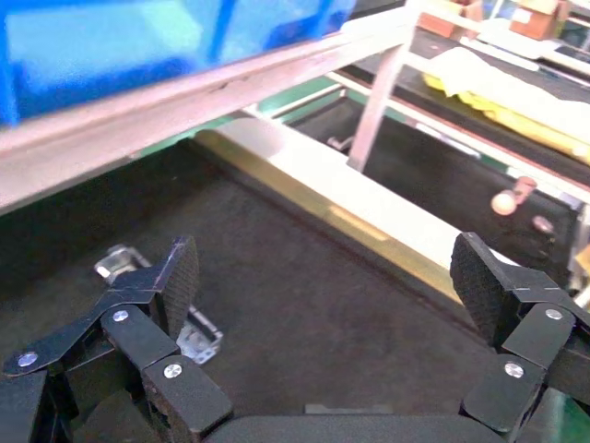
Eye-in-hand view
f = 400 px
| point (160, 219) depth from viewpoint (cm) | 44.3 |
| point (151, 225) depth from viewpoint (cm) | 43.3 |
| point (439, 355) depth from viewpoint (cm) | 42.0 |
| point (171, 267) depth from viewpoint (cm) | 13.1 |
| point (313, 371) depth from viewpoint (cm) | 36.6 |
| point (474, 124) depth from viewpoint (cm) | 89.1 |
